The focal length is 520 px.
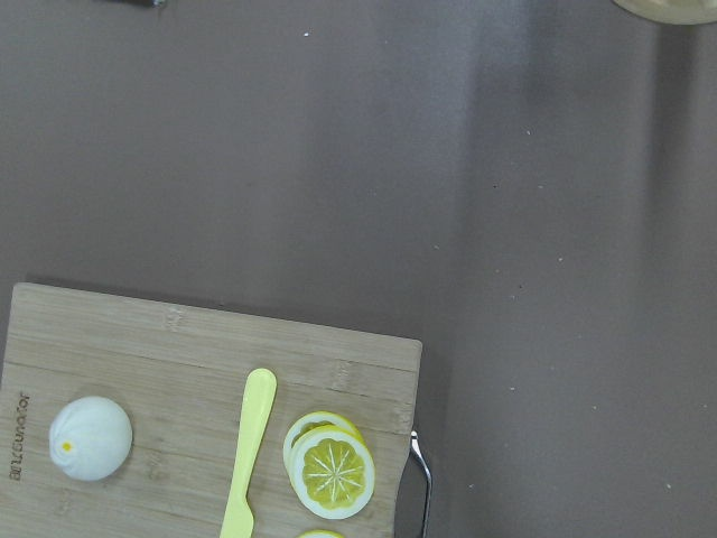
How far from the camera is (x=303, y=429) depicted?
36.1 cm

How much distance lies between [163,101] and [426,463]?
13.59 inches

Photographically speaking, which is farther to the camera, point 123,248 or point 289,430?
point 123,248

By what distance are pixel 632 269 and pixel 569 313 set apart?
5.1 cm

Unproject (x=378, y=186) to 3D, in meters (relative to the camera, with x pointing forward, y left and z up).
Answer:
(0.384, -0.013, 0.060)

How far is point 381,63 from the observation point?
385 mm

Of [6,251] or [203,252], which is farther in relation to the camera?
[6,251]

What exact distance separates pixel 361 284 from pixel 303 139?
0.390ft

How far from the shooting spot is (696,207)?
345 mm

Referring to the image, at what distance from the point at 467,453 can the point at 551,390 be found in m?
0.07

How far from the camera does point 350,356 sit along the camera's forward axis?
367mm

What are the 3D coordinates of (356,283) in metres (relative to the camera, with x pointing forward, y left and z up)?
(0.385, 0.002, -0.012)

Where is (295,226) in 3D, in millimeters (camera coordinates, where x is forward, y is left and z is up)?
(394, 49, 31)

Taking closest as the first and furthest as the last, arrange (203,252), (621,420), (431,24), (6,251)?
(621,420), (431,24), (203,252), (6,251)

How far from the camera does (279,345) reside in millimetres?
376

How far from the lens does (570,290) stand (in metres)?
0.36

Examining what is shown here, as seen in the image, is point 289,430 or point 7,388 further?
point 7,388

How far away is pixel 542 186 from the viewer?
0.36 m

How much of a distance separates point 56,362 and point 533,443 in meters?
0.37

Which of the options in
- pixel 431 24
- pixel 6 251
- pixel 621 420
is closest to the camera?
pixel 621 420

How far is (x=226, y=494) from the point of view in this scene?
1.237 ft

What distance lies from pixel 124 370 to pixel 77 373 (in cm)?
4.1

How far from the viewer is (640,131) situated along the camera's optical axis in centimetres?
35.3
